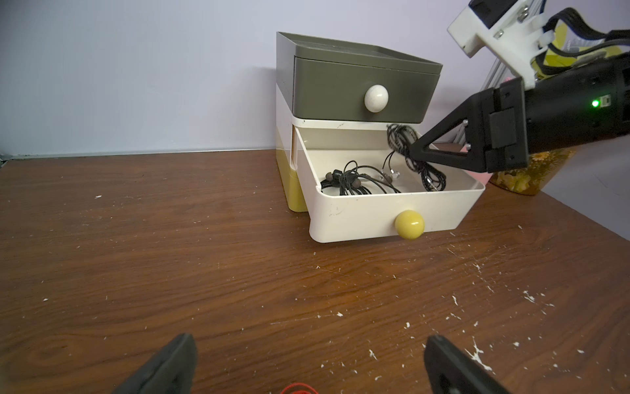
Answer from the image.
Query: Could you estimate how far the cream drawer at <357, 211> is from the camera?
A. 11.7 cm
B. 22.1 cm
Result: B
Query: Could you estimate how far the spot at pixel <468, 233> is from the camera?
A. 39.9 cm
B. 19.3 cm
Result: A
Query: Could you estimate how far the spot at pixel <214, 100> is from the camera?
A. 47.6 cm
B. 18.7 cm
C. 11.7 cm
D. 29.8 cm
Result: A
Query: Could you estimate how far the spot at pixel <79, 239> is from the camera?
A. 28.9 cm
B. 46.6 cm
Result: A
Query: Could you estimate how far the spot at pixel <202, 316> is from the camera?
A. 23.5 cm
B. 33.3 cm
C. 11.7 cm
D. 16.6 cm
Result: A
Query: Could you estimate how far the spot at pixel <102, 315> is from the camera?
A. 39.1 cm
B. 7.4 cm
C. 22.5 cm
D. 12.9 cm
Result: C
